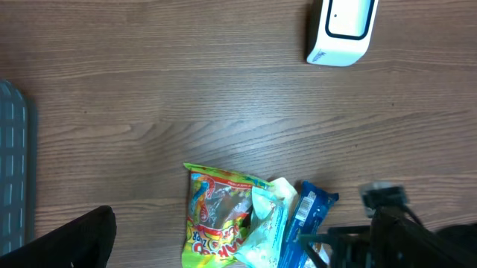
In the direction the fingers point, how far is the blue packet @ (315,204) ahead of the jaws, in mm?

I'd say 213 mm.

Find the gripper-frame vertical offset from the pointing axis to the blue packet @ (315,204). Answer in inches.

It's 7.2 in down in the gripper's frame.

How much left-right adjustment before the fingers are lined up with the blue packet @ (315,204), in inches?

Probably 4.5 in to the right.

